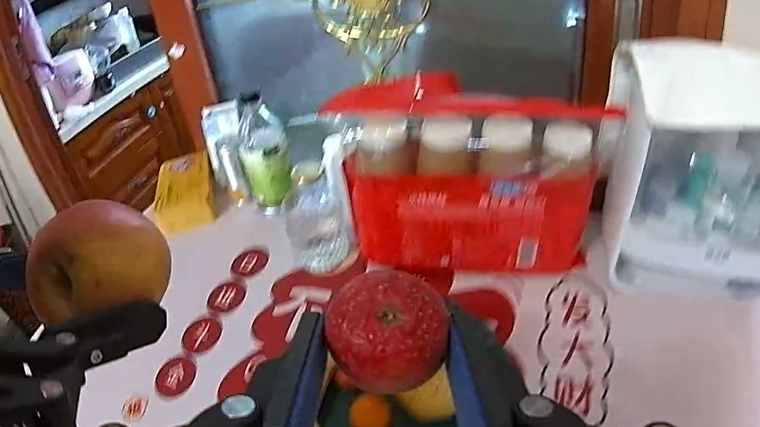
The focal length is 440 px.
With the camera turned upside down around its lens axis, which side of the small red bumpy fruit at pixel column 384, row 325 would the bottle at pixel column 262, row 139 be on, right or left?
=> Right
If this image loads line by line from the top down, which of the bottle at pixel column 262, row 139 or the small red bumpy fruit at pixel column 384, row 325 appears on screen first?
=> The bottle
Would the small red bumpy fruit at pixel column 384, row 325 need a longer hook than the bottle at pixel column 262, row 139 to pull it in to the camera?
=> No
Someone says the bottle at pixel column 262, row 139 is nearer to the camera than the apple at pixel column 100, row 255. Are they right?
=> No
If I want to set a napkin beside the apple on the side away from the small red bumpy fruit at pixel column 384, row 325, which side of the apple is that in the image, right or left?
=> Left
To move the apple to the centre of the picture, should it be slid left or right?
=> Right
